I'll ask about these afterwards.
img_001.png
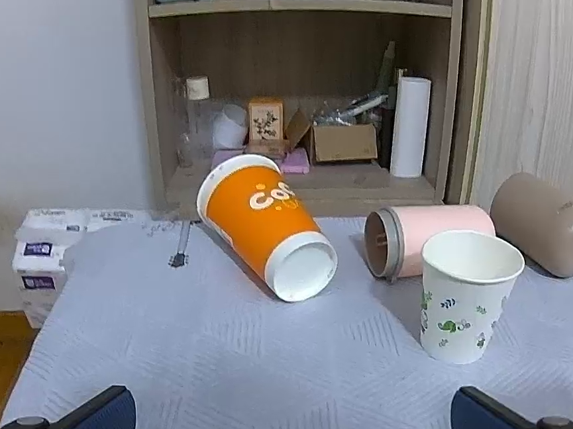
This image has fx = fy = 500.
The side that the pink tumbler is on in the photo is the right.
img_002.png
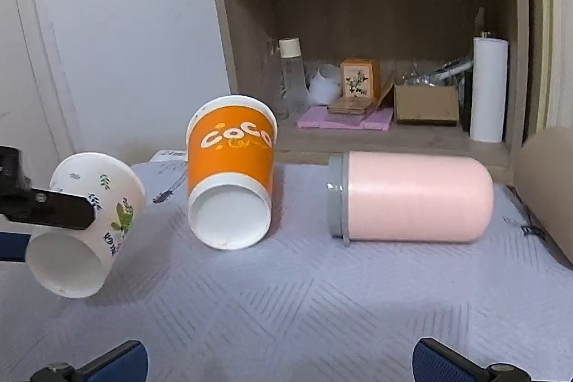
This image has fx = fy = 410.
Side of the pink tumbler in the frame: right.
